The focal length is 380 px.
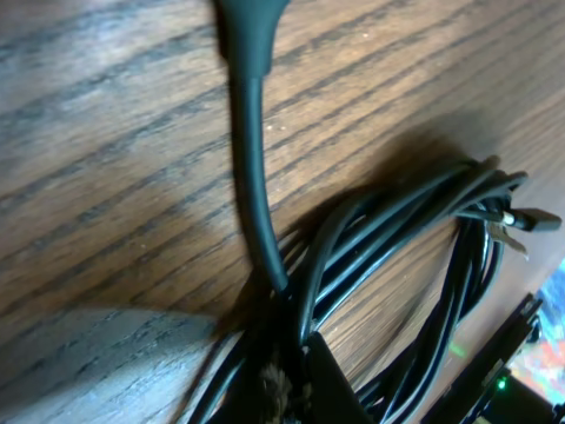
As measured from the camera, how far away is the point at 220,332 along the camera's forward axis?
0.092m

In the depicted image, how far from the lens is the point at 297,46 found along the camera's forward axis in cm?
6.6

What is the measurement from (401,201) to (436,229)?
0.062m

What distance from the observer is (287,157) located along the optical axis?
3.07 inches

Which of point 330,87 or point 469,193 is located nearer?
point 330,87

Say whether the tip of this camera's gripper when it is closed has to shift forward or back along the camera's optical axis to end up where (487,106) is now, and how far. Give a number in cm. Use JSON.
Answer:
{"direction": "forward", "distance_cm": 3.4}

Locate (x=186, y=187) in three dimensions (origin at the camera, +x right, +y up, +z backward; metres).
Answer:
(-0.016, 0.004, -0.066)

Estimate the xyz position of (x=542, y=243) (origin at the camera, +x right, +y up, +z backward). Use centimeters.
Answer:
(26.5, -3.2, -37.6)

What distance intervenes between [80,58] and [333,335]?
0.118 metres

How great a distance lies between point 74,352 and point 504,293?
1.331 feet

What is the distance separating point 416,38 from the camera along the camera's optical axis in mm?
86

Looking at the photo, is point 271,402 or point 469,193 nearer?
point 271,402

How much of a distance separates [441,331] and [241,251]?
0.404ft

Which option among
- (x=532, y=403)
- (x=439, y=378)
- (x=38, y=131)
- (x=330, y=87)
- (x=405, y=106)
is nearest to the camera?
(x=38, y=131)

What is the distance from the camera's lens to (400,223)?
0.335 ft

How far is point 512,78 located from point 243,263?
117 millimetres

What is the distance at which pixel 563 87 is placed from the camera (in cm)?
17.3

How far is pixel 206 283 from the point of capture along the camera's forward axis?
81 millimetres

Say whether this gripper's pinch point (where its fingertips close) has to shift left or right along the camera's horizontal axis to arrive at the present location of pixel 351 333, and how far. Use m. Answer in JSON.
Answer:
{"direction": "right", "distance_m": 0.024}

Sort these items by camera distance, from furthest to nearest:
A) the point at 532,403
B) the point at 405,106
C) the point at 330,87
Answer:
the point at 532,403 > the point at 405,106 > the point at 330,87

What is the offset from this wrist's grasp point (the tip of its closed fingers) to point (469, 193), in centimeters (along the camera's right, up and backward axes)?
(5.4, 3.9, -1.9)

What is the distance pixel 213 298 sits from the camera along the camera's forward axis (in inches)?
3.32

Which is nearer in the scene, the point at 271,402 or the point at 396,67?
the point at 271,402

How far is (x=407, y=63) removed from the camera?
89 millimetres

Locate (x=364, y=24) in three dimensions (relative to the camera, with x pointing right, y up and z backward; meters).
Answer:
(0.016, 0.037, -0.074)

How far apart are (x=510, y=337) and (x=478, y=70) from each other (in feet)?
1.560

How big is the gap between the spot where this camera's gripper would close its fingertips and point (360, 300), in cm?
5.0
